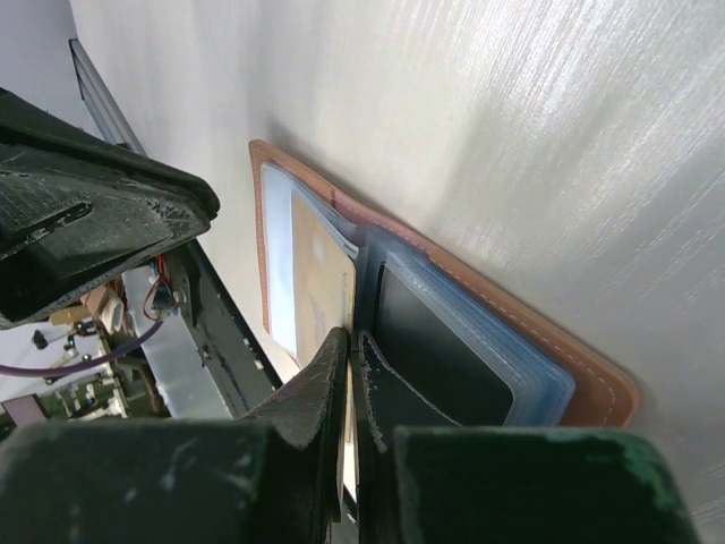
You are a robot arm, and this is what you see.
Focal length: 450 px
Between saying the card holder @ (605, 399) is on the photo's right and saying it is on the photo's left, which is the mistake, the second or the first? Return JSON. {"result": "the second"}
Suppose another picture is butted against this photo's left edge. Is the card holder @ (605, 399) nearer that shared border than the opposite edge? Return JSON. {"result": "no"}
